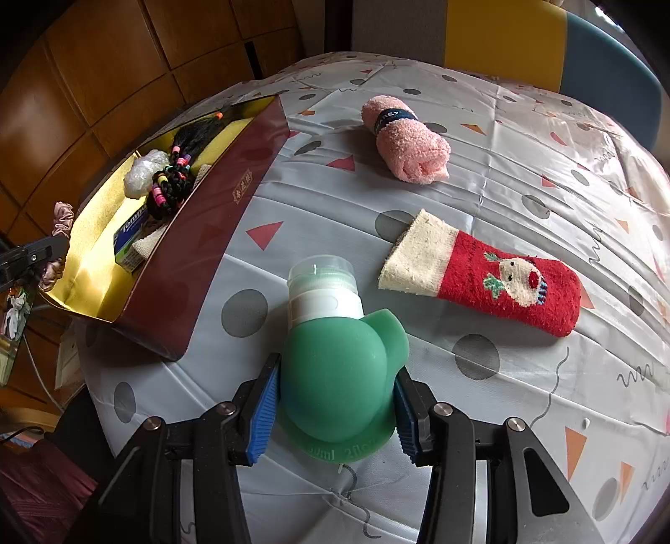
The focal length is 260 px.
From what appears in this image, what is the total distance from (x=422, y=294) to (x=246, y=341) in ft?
0.32

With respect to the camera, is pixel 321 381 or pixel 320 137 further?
pixel 320 137

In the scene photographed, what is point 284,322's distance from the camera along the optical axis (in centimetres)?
14.2

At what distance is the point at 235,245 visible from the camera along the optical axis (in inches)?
6.90

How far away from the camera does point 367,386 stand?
88 millimetres

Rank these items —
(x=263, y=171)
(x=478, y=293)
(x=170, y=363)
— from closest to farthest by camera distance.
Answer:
(x=478, y=293)
(x=170, y=363)
(x=263, y=171)

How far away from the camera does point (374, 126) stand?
0.21 metres

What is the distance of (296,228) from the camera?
0.575ft

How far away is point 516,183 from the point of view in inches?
6.98

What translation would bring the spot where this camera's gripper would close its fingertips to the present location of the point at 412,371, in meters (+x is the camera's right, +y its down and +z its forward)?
(0.039, 0.003, -0.008)

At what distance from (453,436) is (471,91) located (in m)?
0.53

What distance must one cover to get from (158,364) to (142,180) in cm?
24.1

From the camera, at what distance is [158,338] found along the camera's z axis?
0.379ft

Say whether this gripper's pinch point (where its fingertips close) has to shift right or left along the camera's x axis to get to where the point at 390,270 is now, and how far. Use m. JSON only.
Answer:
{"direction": "right", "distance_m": 0.028}

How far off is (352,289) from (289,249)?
2.66 inches

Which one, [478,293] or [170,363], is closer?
[478,293]

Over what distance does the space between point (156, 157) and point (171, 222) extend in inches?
9.08

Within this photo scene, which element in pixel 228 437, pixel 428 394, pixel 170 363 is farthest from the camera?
pixel 170 363

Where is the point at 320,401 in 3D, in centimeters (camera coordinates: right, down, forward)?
(-0.5, 4.0, 8.8)

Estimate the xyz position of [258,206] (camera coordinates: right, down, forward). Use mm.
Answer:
(-60, -69, 193)

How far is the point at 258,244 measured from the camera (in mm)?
172

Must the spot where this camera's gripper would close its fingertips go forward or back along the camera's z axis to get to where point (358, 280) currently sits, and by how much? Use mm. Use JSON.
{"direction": "forward", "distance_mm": 21}

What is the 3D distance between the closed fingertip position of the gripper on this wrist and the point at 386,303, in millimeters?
43

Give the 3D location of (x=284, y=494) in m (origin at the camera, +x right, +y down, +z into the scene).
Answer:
(-0.024, 0.098, 0.095)

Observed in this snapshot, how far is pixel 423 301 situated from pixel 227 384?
11.8 centimetres

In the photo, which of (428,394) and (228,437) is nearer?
(228,437)

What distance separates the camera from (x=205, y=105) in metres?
0.49
